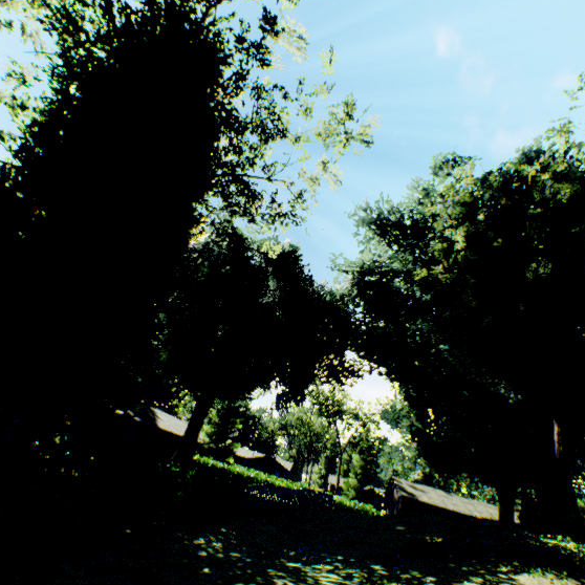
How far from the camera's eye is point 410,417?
40842mm

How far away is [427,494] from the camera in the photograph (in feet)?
145

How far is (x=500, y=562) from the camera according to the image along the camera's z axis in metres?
11.3

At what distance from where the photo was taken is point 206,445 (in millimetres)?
62299

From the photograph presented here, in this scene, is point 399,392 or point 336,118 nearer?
point 336,118

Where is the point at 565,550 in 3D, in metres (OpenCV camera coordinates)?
(10.51, 9.97, 12.81)

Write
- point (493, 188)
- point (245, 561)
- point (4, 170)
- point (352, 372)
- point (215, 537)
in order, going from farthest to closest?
point (352, 372)
point (493, 188)
point (215, 537)
point (4, 170)
point (245, 561)

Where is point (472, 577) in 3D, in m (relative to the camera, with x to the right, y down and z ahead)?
(5.26, 8.33, 9.60)

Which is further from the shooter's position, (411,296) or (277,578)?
(411,296)

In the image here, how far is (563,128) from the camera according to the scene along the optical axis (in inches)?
773

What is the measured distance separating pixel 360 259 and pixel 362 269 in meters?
3.53

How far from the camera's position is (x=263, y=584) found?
7.12 meters

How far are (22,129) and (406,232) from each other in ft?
90.4

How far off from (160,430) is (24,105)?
35.0m

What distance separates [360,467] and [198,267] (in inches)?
2147

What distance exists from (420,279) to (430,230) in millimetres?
4506

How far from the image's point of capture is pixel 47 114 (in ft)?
44.2

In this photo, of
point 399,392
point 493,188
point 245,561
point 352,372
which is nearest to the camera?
point 245,561

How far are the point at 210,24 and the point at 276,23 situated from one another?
9.42 metres

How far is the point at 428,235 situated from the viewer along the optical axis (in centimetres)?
3250

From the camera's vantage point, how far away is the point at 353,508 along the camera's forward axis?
119ft

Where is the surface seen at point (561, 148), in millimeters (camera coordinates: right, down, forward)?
(14423, -7684, 18851)

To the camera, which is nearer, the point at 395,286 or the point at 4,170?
the point at 4,170
